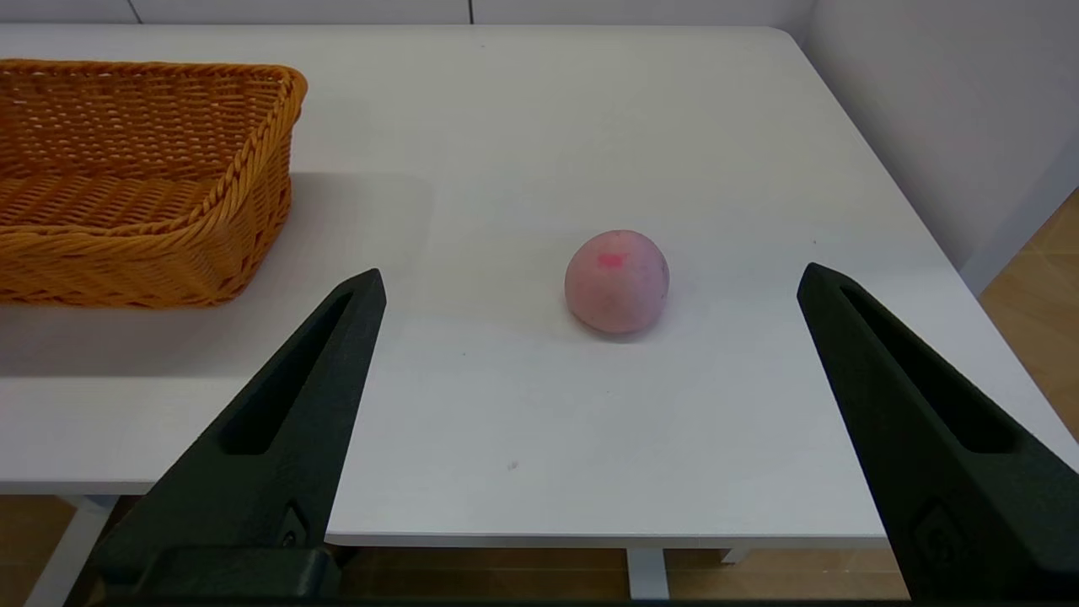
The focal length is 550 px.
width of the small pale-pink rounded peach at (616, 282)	5.7 cm
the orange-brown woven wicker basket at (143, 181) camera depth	40.2 cm
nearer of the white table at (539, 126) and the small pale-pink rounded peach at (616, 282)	The small pale-pink rounded peach
